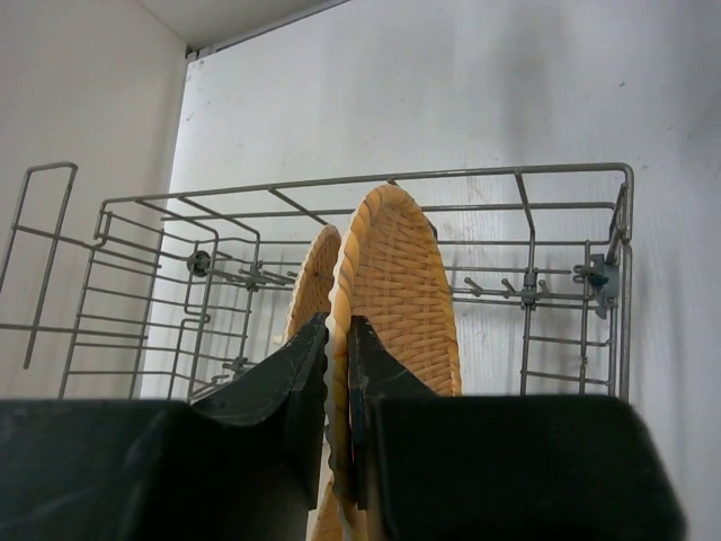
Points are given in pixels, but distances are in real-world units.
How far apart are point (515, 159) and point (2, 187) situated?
0.572 meters

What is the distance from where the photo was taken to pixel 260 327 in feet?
1.784

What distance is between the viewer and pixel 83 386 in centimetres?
56.8

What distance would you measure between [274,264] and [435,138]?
246 mm

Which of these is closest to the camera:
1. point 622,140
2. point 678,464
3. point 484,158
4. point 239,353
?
point 678,464

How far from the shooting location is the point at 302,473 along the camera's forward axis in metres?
0.070

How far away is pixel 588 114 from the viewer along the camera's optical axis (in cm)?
42.8

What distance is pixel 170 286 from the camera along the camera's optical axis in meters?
0.614

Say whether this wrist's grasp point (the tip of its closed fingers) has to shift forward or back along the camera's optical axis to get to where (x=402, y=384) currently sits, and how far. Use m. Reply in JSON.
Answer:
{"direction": "back", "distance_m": 0.064}

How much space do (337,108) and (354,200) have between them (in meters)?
0.135

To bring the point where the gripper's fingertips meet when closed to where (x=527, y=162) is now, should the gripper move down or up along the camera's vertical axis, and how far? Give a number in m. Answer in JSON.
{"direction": "up", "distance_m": 0.132}

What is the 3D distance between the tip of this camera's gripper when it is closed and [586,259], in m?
0.287

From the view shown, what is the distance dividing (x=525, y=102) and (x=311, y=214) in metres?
0.256

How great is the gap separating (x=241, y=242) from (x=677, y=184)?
1.602ft

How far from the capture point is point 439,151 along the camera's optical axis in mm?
492

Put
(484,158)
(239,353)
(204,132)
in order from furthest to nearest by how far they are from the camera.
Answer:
(204,132), (239,353), (484,158)

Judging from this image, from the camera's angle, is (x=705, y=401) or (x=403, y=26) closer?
(x=705, y=401)

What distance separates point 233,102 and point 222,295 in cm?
30.0

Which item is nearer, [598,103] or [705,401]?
[705,401]

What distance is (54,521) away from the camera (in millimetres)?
29

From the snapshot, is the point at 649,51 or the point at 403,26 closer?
the point at 649,51

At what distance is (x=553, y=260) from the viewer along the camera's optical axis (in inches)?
16.13

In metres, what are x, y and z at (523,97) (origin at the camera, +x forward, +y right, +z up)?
(0.463, 0.169, 0.190)

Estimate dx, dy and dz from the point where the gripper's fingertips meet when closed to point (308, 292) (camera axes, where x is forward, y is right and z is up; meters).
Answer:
(0.173, -0.034, 0.005)

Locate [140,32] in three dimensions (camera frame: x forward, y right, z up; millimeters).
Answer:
(675, -345, 379)

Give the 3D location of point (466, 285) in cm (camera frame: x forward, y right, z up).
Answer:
(44.3, 10.4, -0.9)

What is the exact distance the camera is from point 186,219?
0.510 metres
